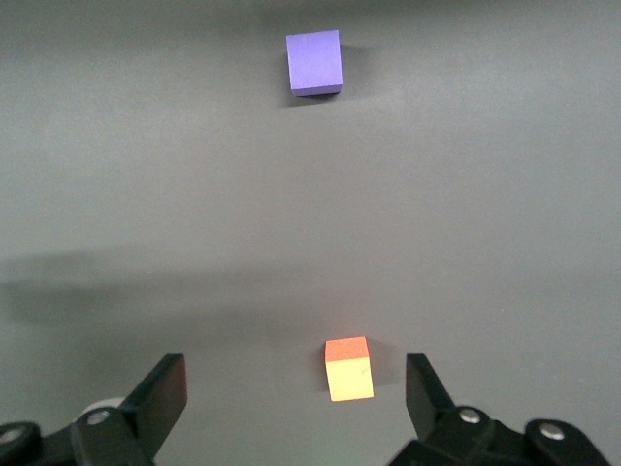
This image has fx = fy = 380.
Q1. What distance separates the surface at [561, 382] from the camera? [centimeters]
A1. 56.5 cm

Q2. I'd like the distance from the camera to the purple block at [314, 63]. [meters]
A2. 0.433 m

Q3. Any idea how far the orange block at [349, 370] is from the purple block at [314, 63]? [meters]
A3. 0.397 m

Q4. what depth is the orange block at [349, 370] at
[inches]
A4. 20.3 in

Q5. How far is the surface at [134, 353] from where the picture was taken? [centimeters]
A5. 58.0 cm

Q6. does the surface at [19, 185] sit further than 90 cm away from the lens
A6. no

